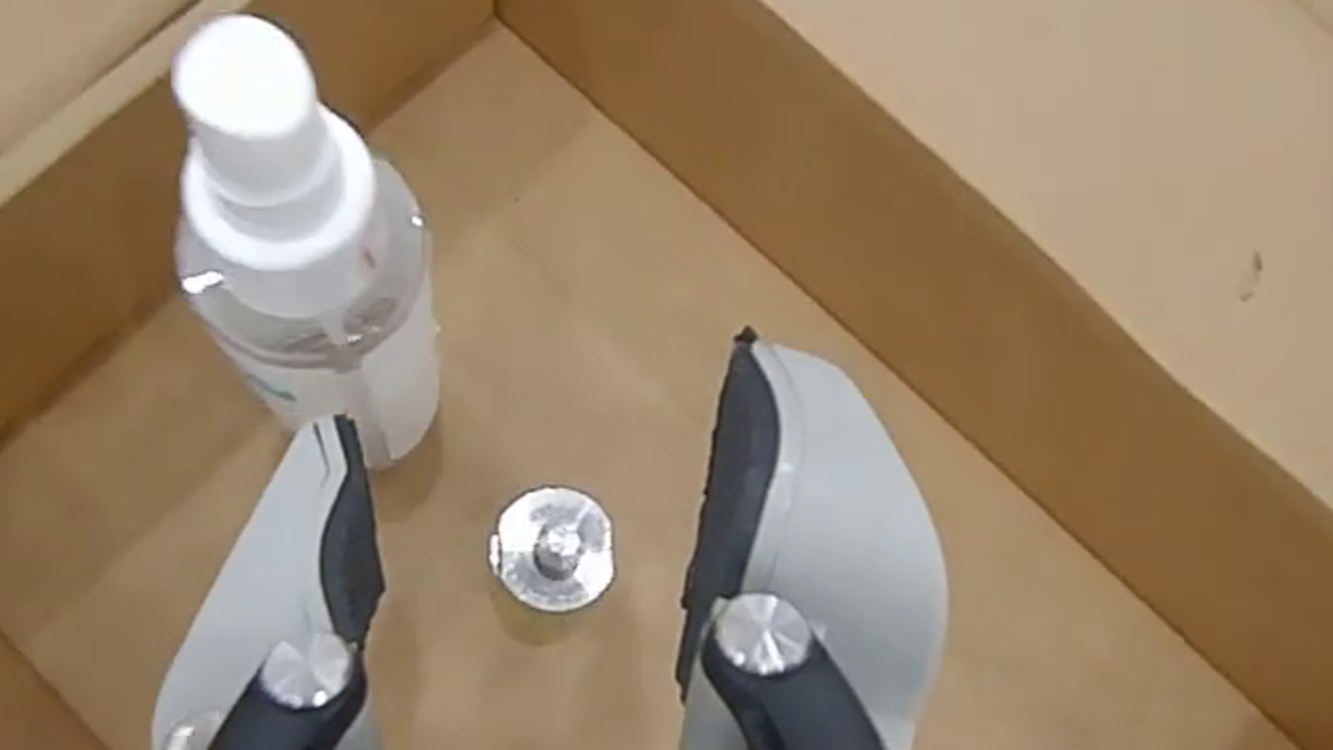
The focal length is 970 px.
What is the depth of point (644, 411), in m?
0.246
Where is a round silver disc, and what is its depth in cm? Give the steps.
Position in the image: (555, 539)
Opposite edges: (551, 487), (551, 612)
Size in pixels = 612 - 487 = 125 px
Real size ≈ 2.9 cm
Distance from the camera = focal length × real size / size in pixels = 970 × 2.9 / 125 = 22.5 cm
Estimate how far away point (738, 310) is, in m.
0.256
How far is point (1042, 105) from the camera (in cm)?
21.6
